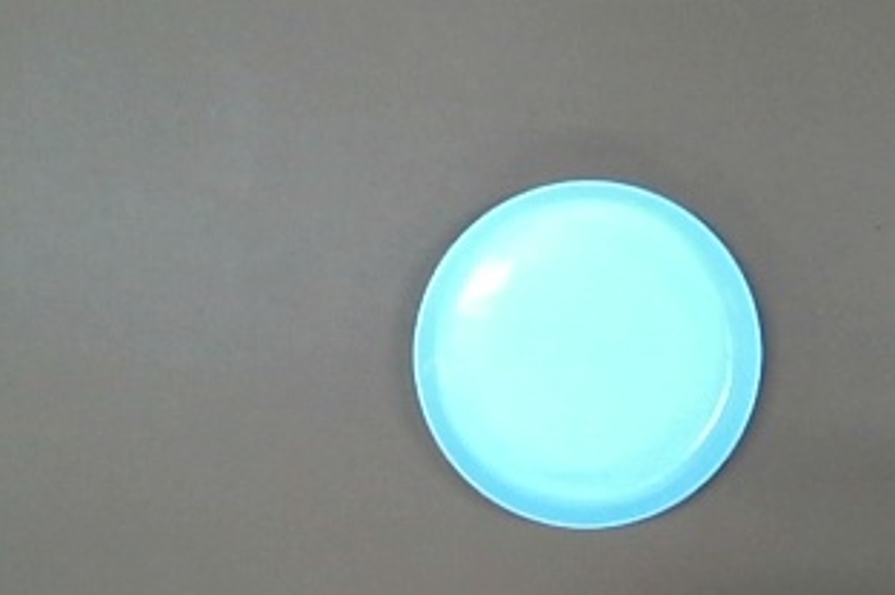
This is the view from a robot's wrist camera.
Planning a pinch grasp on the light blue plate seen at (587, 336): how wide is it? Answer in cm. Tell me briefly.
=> The real-world width of the light blue plate seen at (587, 336) is close to 18.6 cm.
